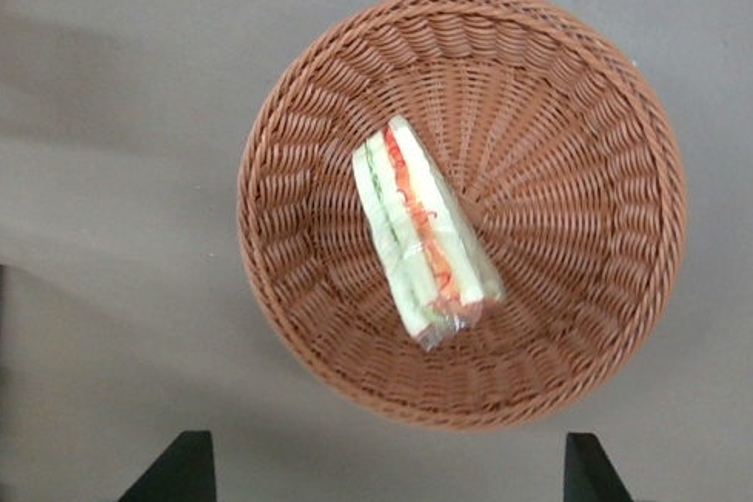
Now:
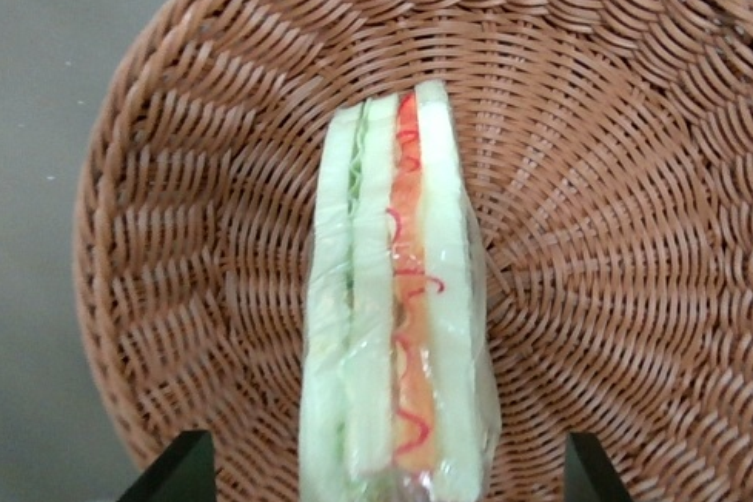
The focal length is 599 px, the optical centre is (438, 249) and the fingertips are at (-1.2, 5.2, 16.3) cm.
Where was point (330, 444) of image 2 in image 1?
[410, 299]
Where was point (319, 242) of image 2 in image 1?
[370, 219]
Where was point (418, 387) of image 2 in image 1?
[439, 260]
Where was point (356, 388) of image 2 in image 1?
[412, 271]
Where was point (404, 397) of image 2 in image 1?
[435, 268]
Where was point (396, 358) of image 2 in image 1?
[425, 252]
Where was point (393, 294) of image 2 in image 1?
[414, 227]
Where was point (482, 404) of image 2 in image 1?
[479, 263]
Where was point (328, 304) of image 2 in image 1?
[386, 243]
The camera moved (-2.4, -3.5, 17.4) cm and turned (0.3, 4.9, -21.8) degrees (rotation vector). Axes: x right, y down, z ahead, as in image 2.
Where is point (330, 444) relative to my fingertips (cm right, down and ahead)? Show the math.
Same point in image 1: (410, 299)
Lens distortion: small
With the camera's turn undone = (410, 299) rotated by (-0.3, -4.9, 21.8) degrees = (342, 279)
Parallax in y = 279 - 444 = -165 px
Pixels from centre = 279 - 249 = 30 px
Depth = (focal length * move down - pixels from centre * move ahead) / parallax = (599 * (-3.5) - 30 * 17.4) / (-165) = (-2096.5 - 522) / (-165) = -2618.5 / (-165) = 15.9 cm
Right of the camera = (x - centre x) * depth / focal length = (330 - 438) * 15.9 / 599 = -2.9 cm
Down from the camera = (y - centre y) * depth / focal length = (444 - 249) * 15.9 / 599 = 5.2 cm
Offset = (right, down, depth) - fingertips = (-2.9, 5.2, 15.9) - (-1.2, 5.2, 16.3) = (-1.7, 0.0, -0.4) cm
Between the fingers? yes
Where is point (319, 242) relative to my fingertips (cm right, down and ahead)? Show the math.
Same point in image 1: (370, 219)
Lens distortion: small
With the camera's turn undone = (370, 219) rotated by (-0.3, -4.9, 21.8) degrees = (334, 189)
Parallax in y = 189 - 242 = -53 px
Pixels from centre = 189 - 249 = -60 px
Depth = (focal length * move down - pixels from centre * move ahead) / parallax = (599 * (-3.5) - (-60) * 17.4) / (-53) = (-2096.5 - (-1044)) / (-53) = -1052.5 / (-53) = 19.9 cm
Right of the camera = (x - centre x) * depth / focal length = (319 - 438) * 19.9 / 599 = -4.0 cm
Down from the camera = (y - centre y) * depth / focal length = (242 - 249) * 19.9 / 599 = -0.2 cm
Offset = (right, down, depth) - fingertips = (-4.0, -0.2, 19.9) - (-1.2, 5.2, 16.3) = (-2.8, -5.4, 3.6) cm
Between the fingers? no
